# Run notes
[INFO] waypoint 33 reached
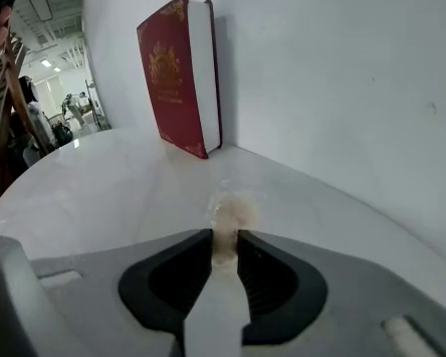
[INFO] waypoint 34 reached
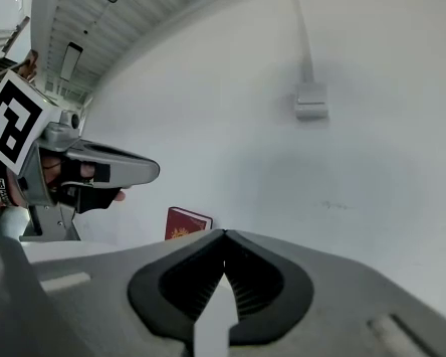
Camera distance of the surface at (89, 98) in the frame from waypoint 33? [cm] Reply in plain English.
The surface at (89, 98) in the frame from waypoint 33 has a depth from the camera of 238.1 centimetres.
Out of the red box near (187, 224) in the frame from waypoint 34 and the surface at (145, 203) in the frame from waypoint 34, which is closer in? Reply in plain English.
Looking at the red box near (187, 224) in the frame from waypoint 34 and the surface at (145, 203) in the frame from waypoint 34, the camera sits closer to the red box near (187, 224) in the frame from waypoint 34.
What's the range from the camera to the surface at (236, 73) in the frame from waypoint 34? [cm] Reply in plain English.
In camera coordinates, the surface at (236, 73) in the frame from waypoint 34 has a depth of 46.9 centimetres.
